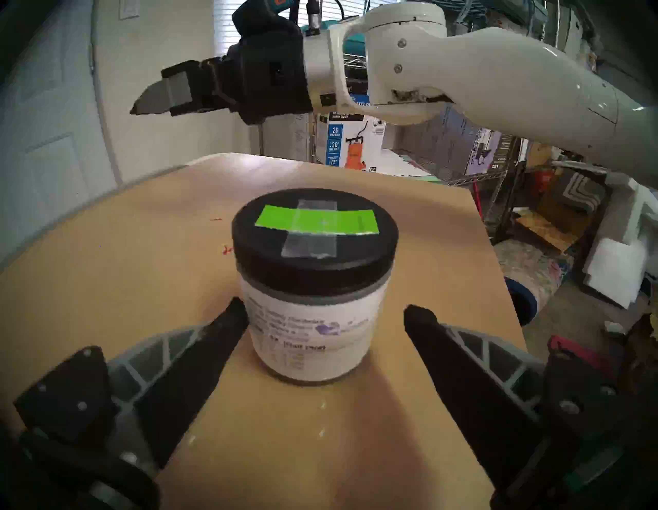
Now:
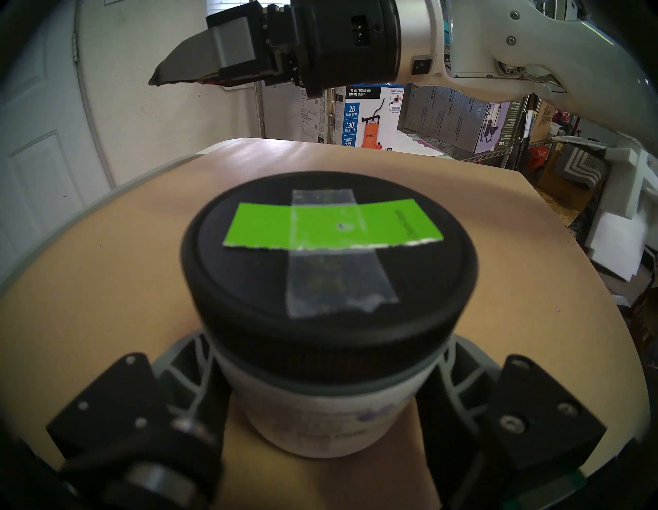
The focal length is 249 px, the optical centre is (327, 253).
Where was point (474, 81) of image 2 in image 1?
[382, 108]
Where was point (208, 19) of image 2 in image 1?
[163, 72]
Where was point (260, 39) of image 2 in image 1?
[196, 86]
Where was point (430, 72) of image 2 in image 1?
[337, 103]
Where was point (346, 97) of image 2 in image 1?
[329, 119]
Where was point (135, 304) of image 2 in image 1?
[105, 268]
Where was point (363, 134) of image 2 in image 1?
[347, 153]
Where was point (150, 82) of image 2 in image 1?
[131, 112]
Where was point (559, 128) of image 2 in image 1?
[561, 152]
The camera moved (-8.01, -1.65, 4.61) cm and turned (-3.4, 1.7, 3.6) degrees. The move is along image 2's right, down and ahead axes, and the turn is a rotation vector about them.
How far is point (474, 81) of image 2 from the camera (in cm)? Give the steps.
In image 1: (382, 108)
Lens distortion: too large to triangulate
Depth: about 16.9 cm
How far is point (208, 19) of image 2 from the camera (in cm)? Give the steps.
In image 1: (163, 72)
Lens distortion: too large to triangulate
Depth: about 11.1 cm
